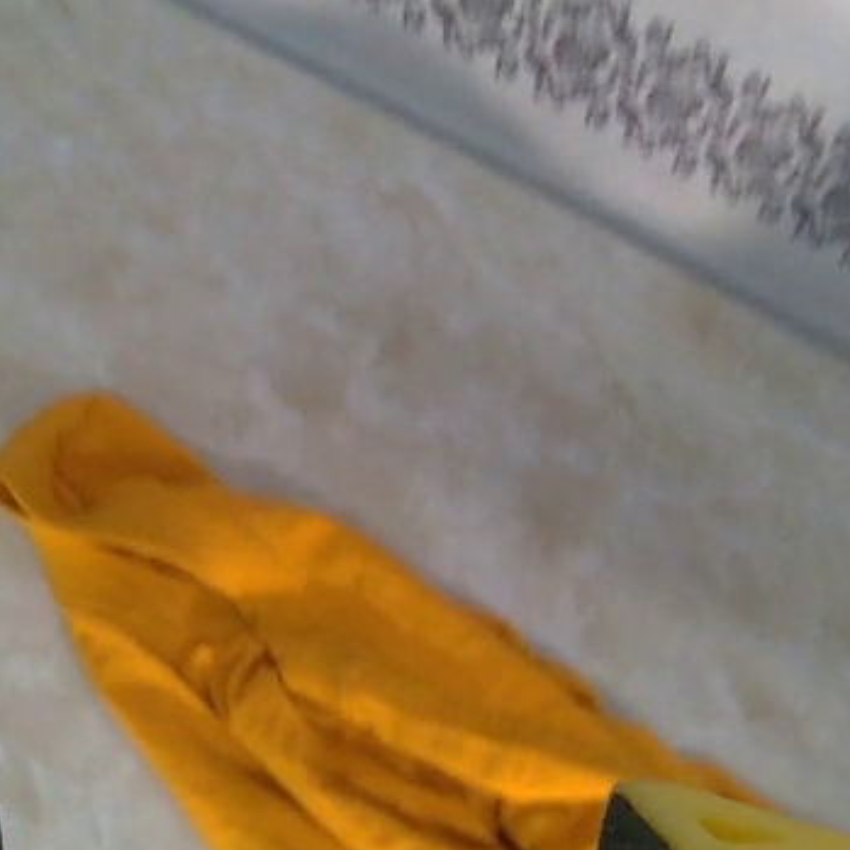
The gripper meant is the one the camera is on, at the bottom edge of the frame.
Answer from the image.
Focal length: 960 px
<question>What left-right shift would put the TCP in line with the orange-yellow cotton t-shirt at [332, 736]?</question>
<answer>1.3 cm right</answer>
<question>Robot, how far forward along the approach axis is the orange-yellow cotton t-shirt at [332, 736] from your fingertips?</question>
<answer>roughly 20.5 cm</answer>
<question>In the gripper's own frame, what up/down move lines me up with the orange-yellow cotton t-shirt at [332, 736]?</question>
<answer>16.8 cm down</answer>
